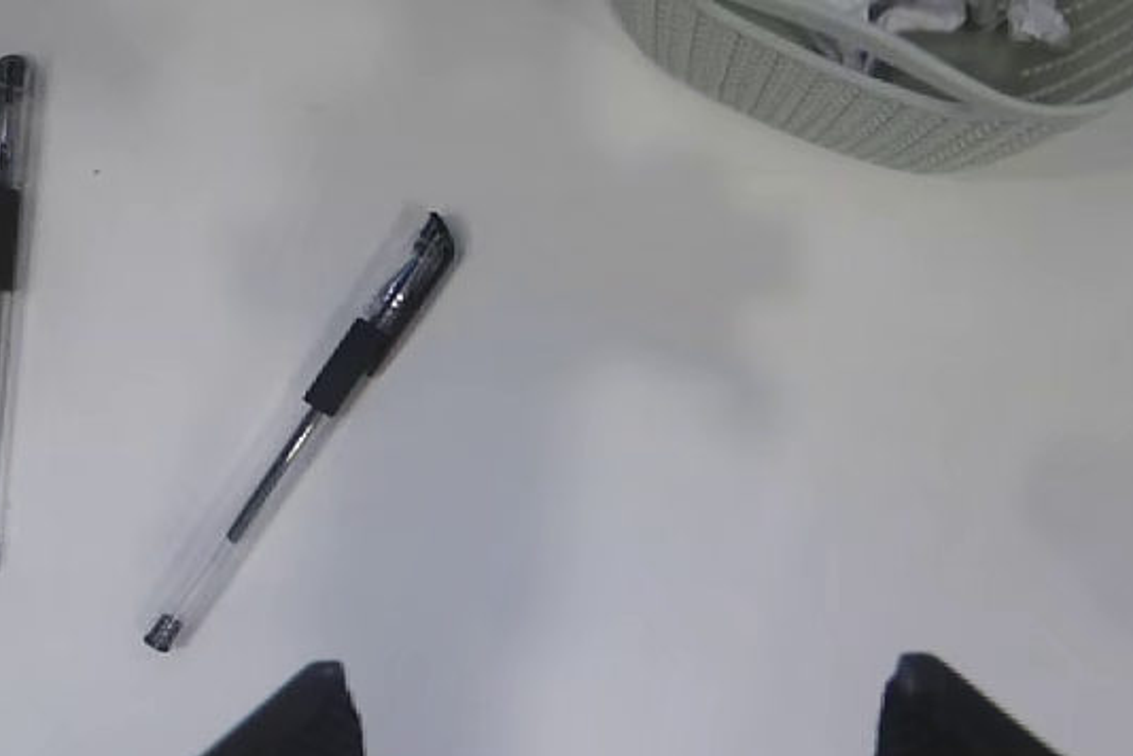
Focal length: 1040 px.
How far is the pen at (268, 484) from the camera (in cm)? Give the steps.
Physical size ≈ 14.7 cm
Edge pixels: (153, 646), (449, 231)
Apparent size = √((449 - 153)² + (646 - 231)²) = 510 px
Distance from the camera = focal length · physical size / apparent size = 1040 · 14.7 / 510 = 30.0 cm
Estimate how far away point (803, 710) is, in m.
0.316
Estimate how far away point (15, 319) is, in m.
0.307
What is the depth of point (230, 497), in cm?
30.9
